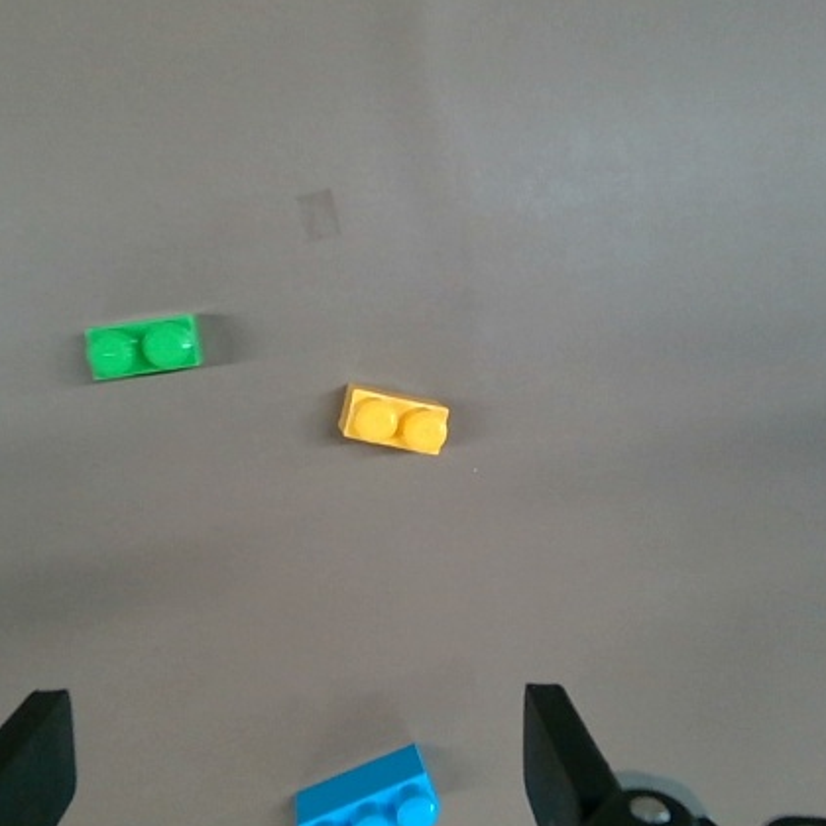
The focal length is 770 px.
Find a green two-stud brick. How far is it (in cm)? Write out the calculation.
Position in the image: (144, 347)
Edge pixels: (87, 355), (200, 339)
Size in the image = sqrt((200 - 87)^2 + (355 - 339)^2) = 114 px
Physical size ≈ 6.5 cm
Depth = focal length * physical size / size in the image = 770 * 6.5 / 114 = 43.9 cm
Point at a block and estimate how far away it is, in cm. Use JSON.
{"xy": [354, 809], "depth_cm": 50.4}
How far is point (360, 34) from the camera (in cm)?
47.9
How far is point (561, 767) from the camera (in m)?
0.121
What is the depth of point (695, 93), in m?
0.509
